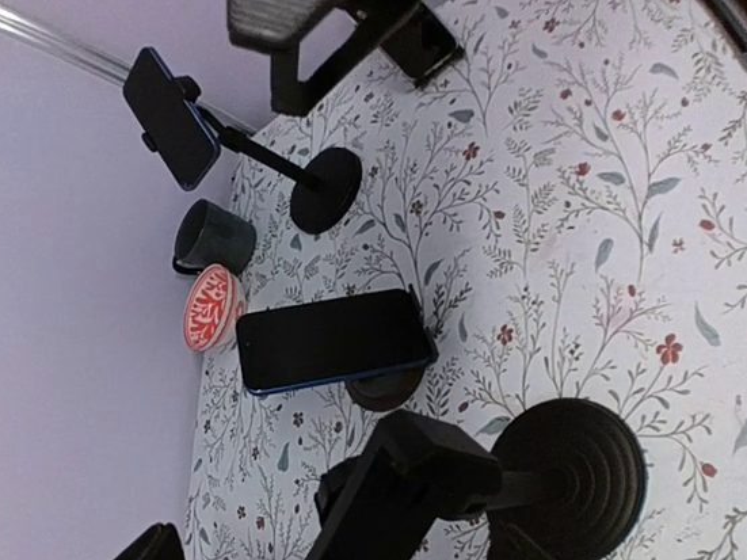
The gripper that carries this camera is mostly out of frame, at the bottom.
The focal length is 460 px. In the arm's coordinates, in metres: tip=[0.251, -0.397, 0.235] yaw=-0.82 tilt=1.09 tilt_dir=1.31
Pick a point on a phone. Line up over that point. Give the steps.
Phone: at (364, 336)
Going straight down, the gripper lands at: (399, 544)
Error right in the image ~ -0.145 m
Error up in the image ~ 0.139 m
Image right, in the arm's axes = (cos(yaw), sin(yaw)) = (cos(-0.82), sin(-0.82)) = (0.682, -0.731)
Image up, in the arm's axes = (-sin(yaw), cos(yaw)) = (0.731, 0.682)
Move = error right * image right + error up * image up = -0.145 * (0.682, -0.731) + 0.139 * (0.731, 0.682) = (0.003, 0.201) m
Target = tip + move = (0.251, -0.397) + (0.003, 0.201) = (0.254, -0.196) m
Length of the move = sqrt(0.003**2 + 0.201**2) = 0.201 m
Lined up before the move (within 0.02 m)? 0.201 >= 0.02, so no
